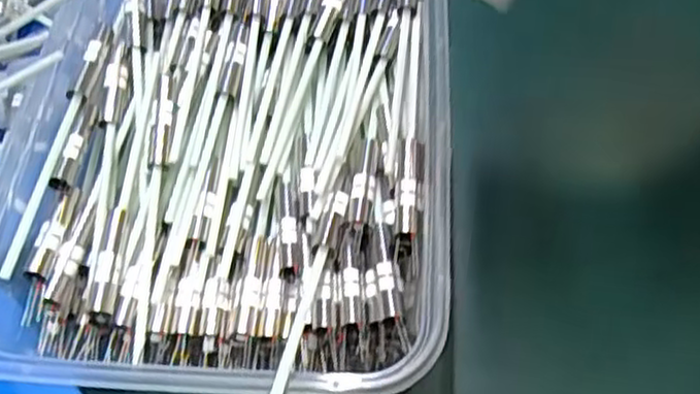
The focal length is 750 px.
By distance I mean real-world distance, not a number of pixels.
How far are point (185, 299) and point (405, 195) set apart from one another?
63 mm

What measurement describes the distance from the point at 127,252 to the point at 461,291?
10.2 centimetres

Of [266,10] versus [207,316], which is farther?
[266,10]

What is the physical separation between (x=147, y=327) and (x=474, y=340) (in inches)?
3.79

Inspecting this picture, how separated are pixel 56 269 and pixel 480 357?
4.81 inches

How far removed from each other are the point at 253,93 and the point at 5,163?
0.248 ft

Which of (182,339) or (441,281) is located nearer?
(441,281)

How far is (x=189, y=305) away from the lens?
19.6 cm

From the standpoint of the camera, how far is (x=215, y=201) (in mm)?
207

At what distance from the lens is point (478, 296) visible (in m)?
0.236

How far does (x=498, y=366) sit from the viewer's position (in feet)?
0.738

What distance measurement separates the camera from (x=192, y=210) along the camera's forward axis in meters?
0.204

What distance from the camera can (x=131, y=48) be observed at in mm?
225

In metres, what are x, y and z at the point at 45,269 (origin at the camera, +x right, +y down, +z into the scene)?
(-0.078, 0.018, 0.195)

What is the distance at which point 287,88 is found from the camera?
0.752 ft

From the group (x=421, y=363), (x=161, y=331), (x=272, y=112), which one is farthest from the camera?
(x=272, y=112)

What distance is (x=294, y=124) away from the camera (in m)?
0.220

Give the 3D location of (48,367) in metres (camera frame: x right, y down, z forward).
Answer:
(-0.065, 0.037, 0.166)

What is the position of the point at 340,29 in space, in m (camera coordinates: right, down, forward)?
(-0.003, -0.054, 0.236)

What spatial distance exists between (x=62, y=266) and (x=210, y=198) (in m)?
0.042

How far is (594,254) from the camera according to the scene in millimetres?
254

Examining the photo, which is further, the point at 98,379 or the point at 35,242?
the point at 35,242

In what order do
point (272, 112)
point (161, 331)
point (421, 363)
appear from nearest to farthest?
point (421, 363), point (161, 331), point (272, 112)
